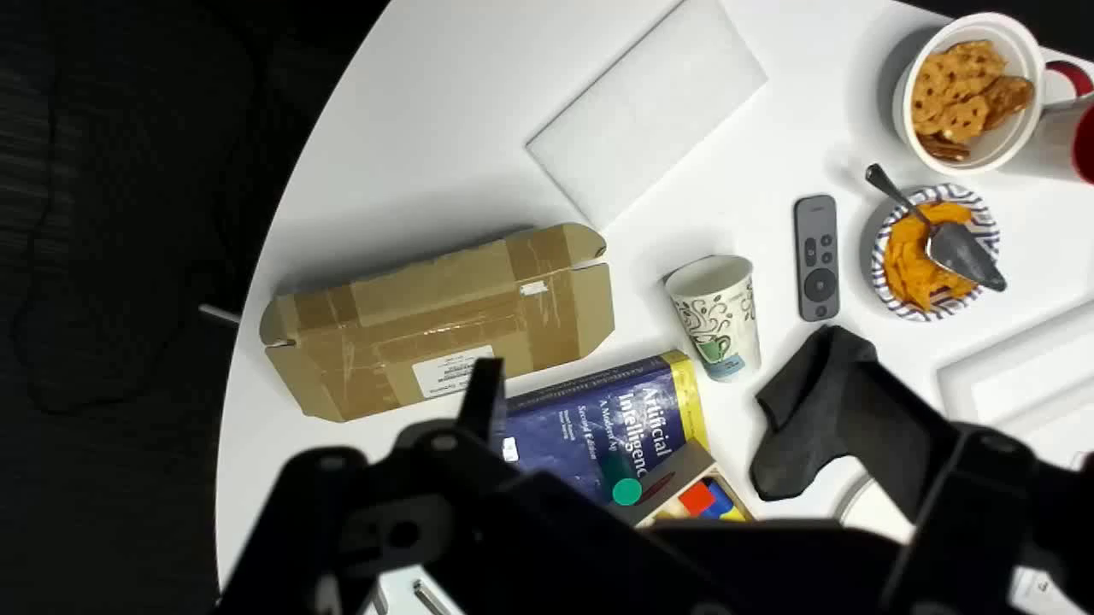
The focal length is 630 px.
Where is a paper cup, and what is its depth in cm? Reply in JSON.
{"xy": [718, 325], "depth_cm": 61.8}
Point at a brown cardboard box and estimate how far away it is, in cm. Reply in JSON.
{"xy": [445, 295], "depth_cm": 54.6}
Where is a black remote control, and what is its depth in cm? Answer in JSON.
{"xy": [818, 257], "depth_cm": 69.0}
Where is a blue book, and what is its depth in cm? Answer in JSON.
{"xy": [548, 453], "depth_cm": 66.0}
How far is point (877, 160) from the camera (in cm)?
68.0
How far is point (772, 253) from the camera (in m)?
0.69
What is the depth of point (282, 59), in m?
1.40
